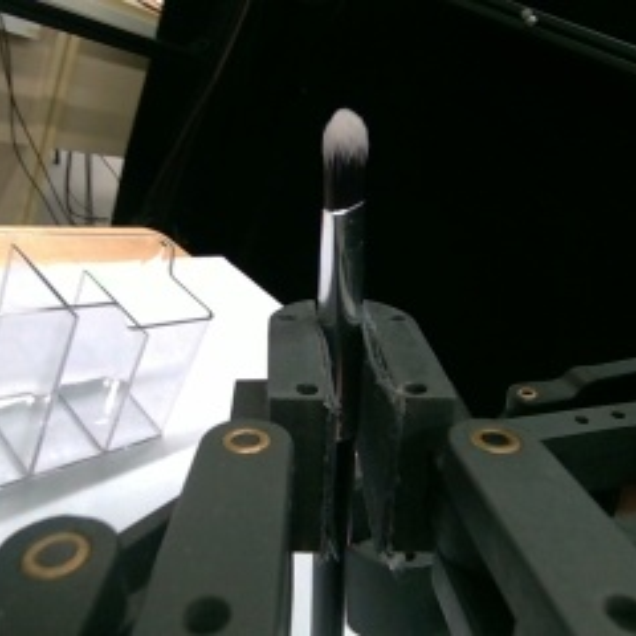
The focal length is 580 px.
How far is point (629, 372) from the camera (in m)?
0.158
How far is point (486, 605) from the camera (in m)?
0.068
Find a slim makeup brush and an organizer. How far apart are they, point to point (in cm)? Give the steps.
Slim makeup brush: pixel (345, 133), depth ≈ 8.7 cm
Organizer: pixel (56, 321), depth ≈ 22.4 cm
Offset across the image ≈ 10.1 cm
Depth offset = 22.4 - 8.7 = 13.7 cm
Straight-line distance = sqrt(offset across the image^2 + depth offset^2) = sqrt(10.1^2 + 13.7^2) = 17.0 cm
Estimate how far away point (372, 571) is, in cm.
10.4
